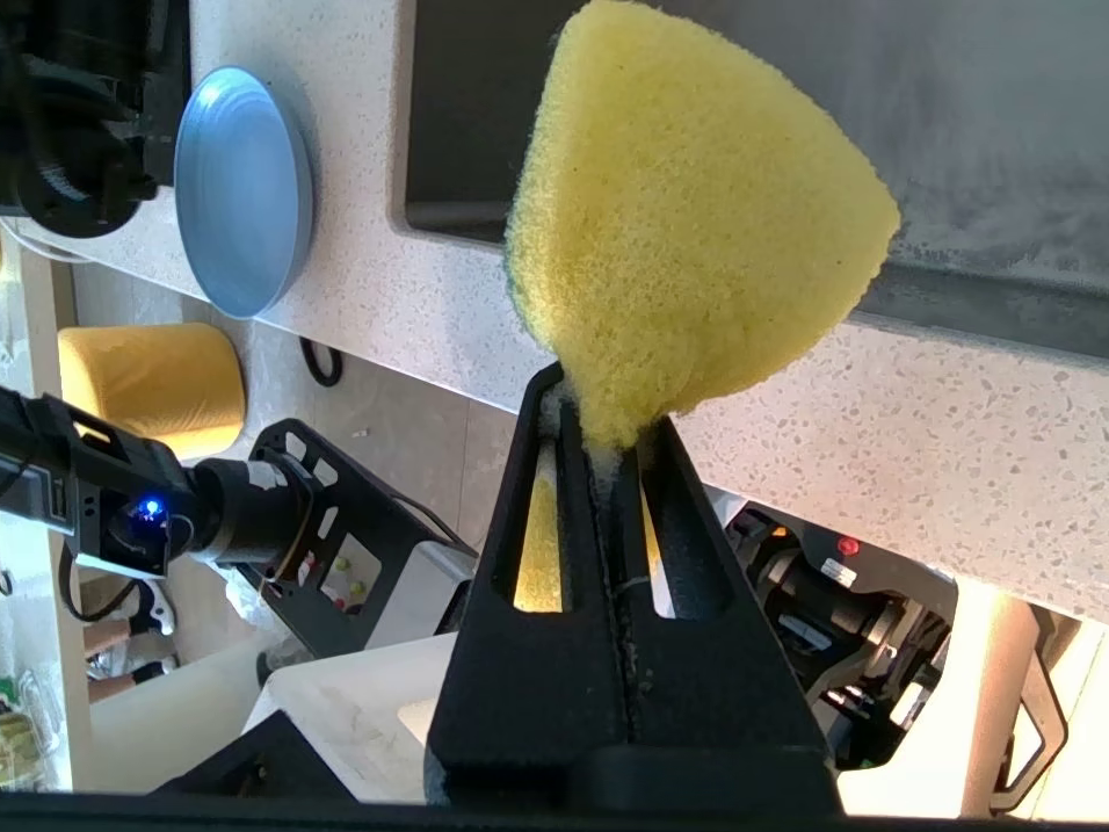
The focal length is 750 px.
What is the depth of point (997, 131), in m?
0.445
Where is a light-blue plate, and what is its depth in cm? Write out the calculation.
Location: (245, 204)
Edges: (231, 66), (255, 314)
Size in pixels = √((255 − 231)² + (314 − 66)²) = 249 px
True size ≈ 19.4 cm
Depth = focal length × true size ÷ size in pixels = 750 × 19.4 ÷ 249 = 58.4 cm
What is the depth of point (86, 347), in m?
2.114
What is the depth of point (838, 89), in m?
0.500
